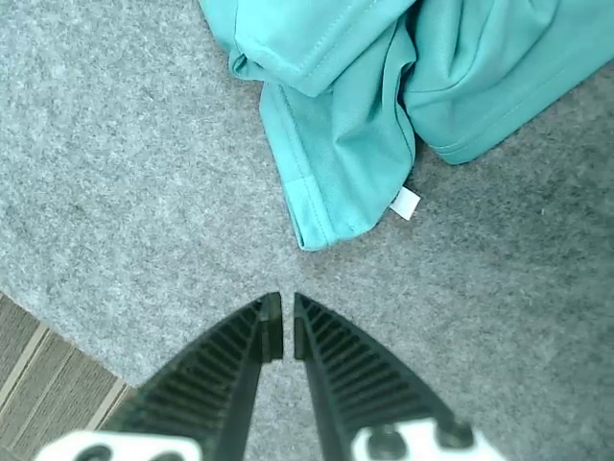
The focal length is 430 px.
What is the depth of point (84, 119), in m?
0.26
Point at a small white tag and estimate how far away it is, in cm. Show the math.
Pixel: (404, 206)
Endpoints: (399, 213), (412, 192)
Size in the image = √((412 − 399)² + (213 − 192)²) = 25 px
True size ≈ 1.3 cm
Depth = focal length × true size / size in the image = 430 × 1.3 / 25 = 22.4 cm
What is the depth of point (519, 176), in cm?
22.8
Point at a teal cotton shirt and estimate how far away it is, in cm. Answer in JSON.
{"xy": [359, 74], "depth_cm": 19.7}
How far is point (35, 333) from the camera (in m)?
1.08
